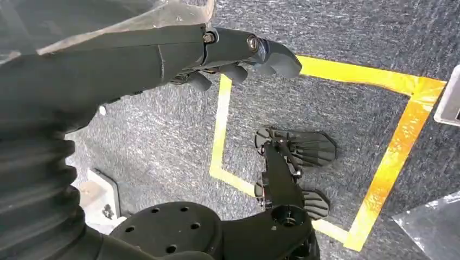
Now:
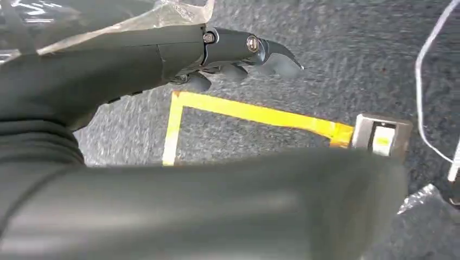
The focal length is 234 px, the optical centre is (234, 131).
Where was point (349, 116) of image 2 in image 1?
[440, 67]
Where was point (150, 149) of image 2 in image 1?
[204, 107]
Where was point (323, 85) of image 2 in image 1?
[408, 28]
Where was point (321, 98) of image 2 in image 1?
[404, 45]
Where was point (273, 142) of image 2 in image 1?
[335, 101]
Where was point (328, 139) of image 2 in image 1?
[407, 97]
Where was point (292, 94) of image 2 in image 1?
[364, 42]
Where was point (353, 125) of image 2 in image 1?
[445, 80]
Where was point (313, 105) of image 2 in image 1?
[391, 56]
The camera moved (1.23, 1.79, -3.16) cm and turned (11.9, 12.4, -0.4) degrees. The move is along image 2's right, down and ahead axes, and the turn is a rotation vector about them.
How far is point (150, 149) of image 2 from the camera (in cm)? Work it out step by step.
Match in image 1: (204, 107)
Lens distortion: small
With the camera's turn undone = (204, 107) rotated by (-11.9, -12.4, 0.4) degrees = (150, 156)
Parallax in y = 156 - 149 = 7 px, too small to triangulate
Depth by eye ≈ 78.4 cm
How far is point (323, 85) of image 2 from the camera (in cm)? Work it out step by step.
Match in image 1: (408, 28)
Lens distortion: small
With the camera's turn undone = (408, 28) rotated by (-11.9, -12.4, 0.4) degrees = (332, 91)
Parallax in x = 332 - 323 = 9 px, too small to triangulate
Depth by eye ≈ 55.9 cm
